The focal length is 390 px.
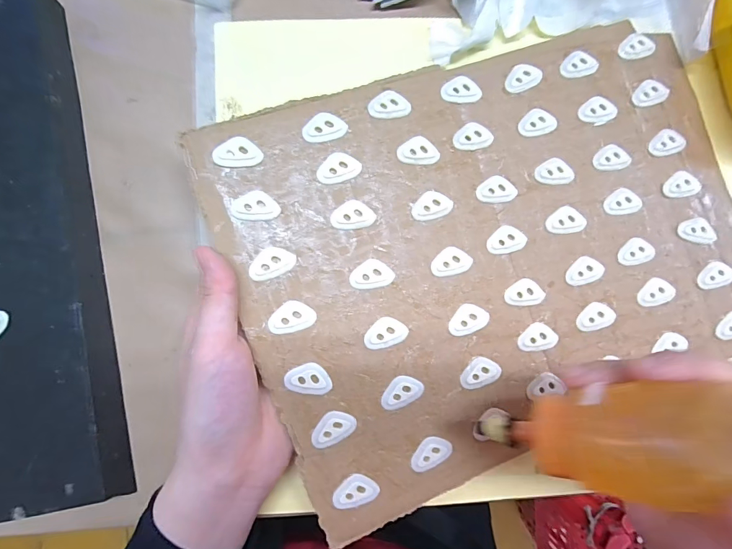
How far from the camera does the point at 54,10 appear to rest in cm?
24.2

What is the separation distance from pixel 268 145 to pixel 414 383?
0.161m

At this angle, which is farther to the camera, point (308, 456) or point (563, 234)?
point (563, 234)

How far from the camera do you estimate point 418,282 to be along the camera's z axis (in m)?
0.235

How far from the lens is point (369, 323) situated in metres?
0.229

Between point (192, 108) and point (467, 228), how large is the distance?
0.630ft

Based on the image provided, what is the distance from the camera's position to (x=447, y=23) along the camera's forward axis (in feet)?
0.844

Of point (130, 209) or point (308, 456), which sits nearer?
point (308, 456)

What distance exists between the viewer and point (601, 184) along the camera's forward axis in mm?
255

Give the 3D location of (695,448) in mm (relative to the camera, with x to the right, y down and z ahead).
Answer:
(117, 62, 139)

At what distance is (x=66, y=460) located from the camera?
216 mm

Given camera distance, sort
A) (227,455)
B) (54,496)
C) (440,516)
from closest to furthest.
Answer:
1. (227,455)
2. (54,496)
3. (440,516)

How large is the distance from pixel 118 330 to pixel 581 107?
1.076 ft

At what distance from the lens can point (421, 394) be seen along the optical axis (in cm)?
23.1

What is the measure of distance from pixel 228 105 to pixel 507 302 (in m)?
0.219

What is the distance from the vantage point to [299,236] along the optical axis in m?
0.223

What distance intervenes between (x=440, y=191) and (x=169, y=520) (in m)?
0.230

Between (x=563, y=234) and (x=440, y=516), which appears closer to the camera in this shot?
(x=563, y=234)

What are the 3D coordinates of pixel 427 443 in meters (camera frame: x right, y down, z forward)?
(0.036, 0.099, 0.230)

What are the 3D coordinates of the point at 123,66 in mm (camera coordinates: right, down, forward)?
(-155, -133, 251)

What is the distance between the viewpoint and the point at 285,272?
221 millimetres

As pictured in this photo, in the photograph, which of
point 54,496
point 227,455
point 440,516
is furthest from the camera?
point 440,516

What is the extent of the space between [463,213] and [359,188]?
0.217 feet
